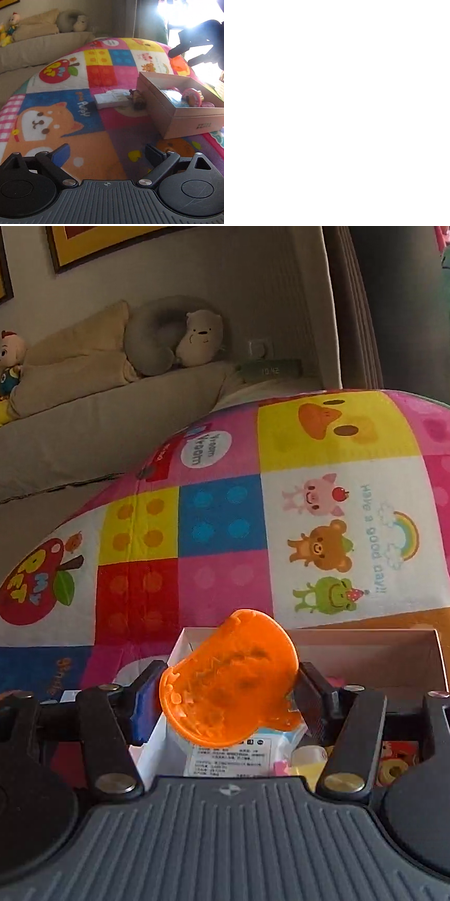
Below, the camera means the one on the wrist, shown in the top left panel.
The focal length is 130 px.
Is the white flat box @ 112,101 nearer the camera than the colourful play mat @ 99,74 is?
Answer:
yes
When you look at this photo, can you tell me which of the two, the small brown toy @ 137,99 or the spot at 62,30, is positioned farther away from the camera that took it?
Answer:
the spot at 62,30
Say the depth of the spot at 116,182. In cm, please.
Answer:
6.1 cm
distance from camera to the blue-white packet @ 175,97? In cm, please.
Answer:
26.4 cm
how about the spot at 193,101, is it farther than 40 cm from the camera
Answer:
no
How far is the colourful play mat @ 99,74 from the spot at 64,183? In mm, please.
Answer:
393 mm
